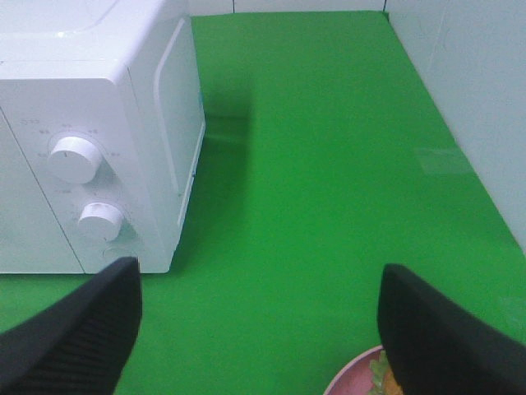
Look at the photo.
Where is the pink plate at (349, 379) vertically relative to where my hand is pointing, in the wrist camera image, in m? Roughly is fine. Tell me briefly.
You need 0.21 m down.
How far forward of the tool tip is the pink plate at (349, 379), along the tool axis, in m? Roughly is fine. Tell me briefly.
It's 0.16 m.
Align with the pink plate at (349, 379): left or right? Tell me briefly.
Easy: right.
